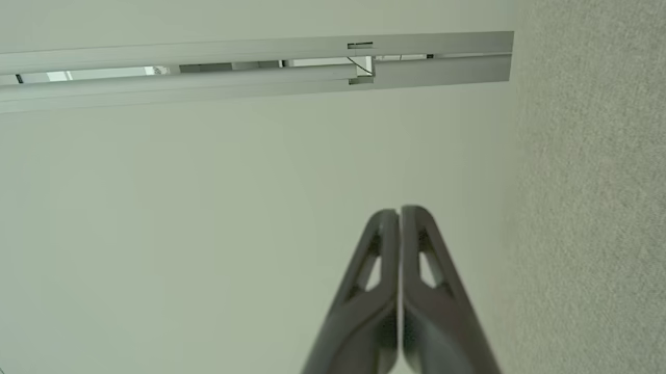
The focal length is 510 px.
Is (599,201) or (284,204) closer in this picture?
(599,201)

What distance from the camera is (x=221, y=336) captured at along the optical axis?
1.03 m

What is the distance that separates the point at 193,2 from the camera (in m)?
0.70

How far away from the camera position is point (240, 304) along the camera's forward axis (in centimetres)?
99.0

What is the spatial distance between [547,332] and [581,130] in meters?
0.14

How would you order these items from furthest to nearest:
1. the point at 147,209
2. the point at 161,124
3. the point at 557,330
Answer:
the point at 147,209
the point at 161,124
the point at 557,330

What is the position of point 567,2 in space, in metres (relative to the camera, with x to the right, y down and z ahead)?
(0.131, -0.104, 0.274)

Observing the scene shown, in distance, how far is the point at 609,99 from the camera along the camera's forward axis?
0.23 meters

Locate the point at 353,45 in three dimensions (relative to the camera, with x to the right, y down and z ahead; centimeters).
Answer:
(2.9, -20.0, 71.9)

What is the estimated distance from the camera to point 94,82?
760 mm

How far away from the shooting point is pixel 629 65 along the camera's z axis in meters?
0.21

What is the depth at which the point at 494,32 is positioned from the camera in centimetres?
69.8

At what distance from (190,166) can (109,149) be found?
122 mm

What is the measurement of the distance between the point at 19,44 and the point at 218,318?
56.6cm

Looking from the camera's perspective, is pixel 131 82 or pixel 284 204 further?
pixel 284 204

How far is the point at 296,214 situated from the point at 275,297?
0.20 meters

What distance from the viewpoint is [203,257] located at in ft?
3.05

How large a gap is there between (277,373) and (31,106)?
0.68 m

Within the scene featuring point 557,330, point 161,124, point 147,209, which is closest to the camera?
point 557,330

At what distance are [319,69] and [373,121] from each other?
0.11 meters

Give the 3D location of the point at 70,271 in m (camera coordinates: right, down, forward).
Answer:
(-0.464, 0.150, 0.952)

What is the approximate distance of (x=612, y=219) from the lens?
233 millimetres

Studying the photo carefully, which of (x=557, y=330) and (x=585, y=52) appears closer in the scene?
(x=585, y=52)
